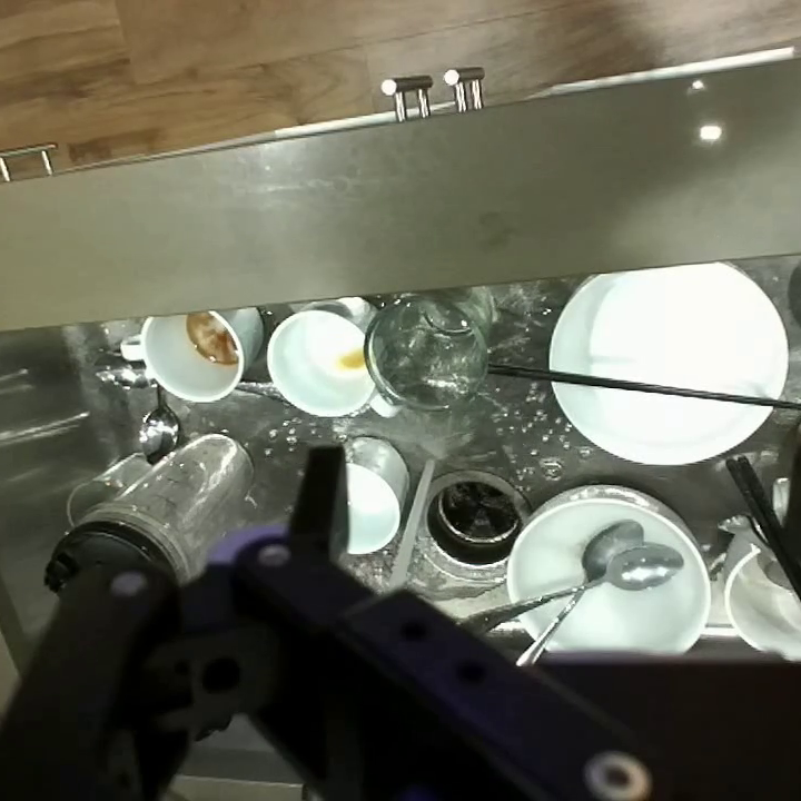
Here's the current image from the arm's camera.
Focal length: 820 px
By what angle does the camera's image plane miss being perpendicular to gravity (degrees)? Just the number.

26

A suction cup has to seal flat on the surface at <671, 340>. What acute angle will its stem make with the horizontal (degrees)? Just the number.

85

